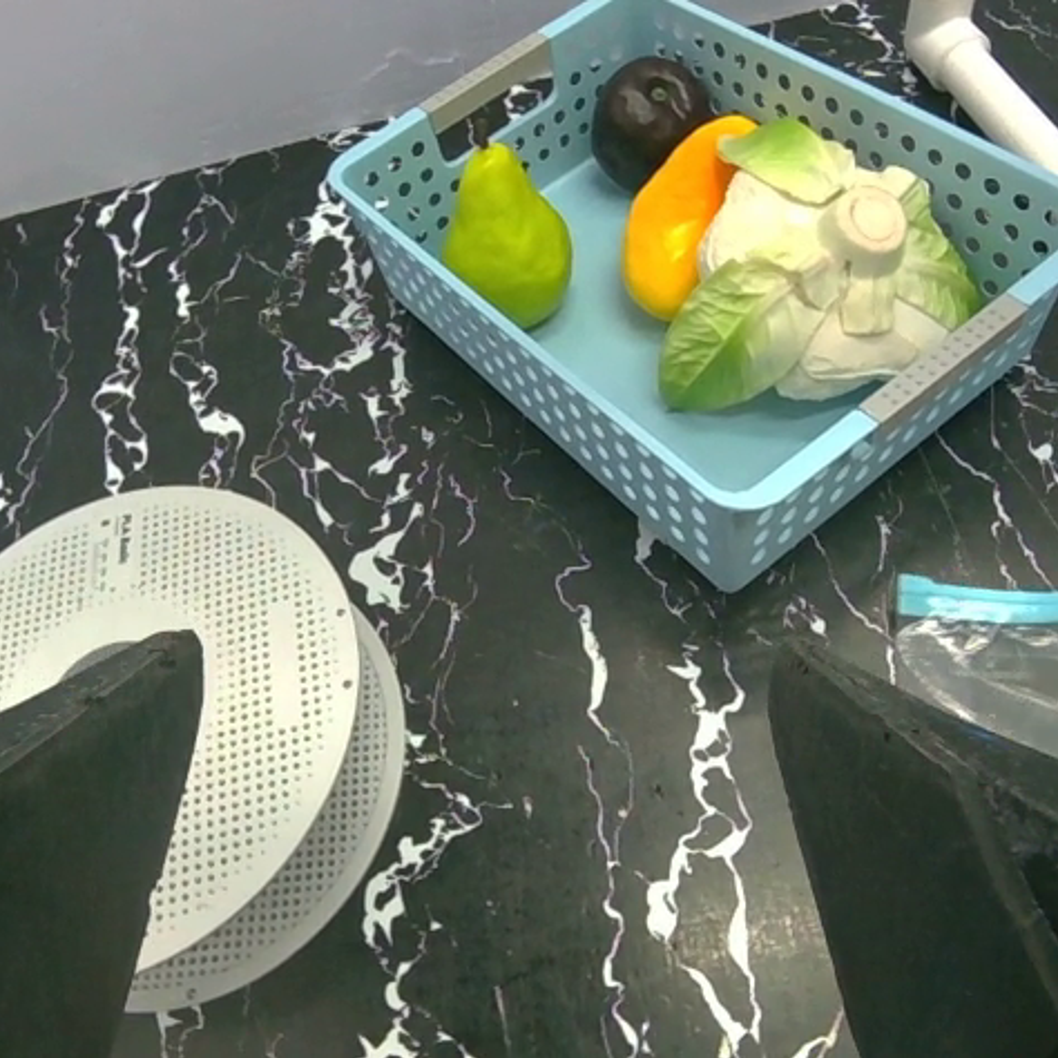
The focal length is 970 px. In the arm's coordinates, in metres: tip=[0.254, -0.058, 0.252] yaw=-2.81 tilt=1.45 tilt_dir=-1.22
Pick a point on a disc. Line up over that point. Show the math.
Disc: at (161, 559)
Going straight down, the gripper lands at: (606, 946)
Offset right in the picture ≈ -0.168 m
Offset up in the picture ≈ 0.142 m
Picture right, in the arm's axes = (cos(yaw), sin(yaw)) = (cos(-2.81), sin(-2.81)) = (-0.946, -0.326)
Picture up, in the arm's axes = (-sin(yaw), cos(yaw)) = (0.326, -0.946)
Move = offset right * picture right + offset up * picture up = -0.168 * (-0.946, -0.326) + 0.142 * (0.326, -0.946) = (0.205, -0.080) m
Target = tip + move = (0.254, -0.058) + (0.205, -0.080) = (0.459, -0.138) m
Distance to move = sqrt(0.205^2 + (-0.080)^2) = 0.220 m
Lined up before the move (within 0.02 m)? 0.220 >= 0.02, so no
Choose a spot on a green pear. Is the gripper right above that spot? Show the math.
Green pear: at (510, 239)
Going straight down, the gripper lands at: (606, 946)
Offset right in the picture ≈ -0.021 m
Offset up in the picture ≈ 0.305 m
Picture right, in the arm's axes = (cos(yaw), sin(yaw)) = (cos(-2.81), sin(-2.81)) = (-0.946, -0.326)
Picture up, in the arm's axes = (-sin(yaw), cos(yaw)) = (0.326, -0.946)
Move = offset right * picture right + offset up * picture up = -0.021 * (-0.946, -0.326) + 0.305 * (0.326, -0.946) = (0.119, -0.282) m
Target = tip + move = (0.254, -0.058) + (0.119, -0.282) = (0.373, -0.340) m
Distance to move = sqrt(0.119^2 + (-0.282)^2) = 0.306 m
Lined up (within 0.02 m)? 0.306 >= 0.02, so no
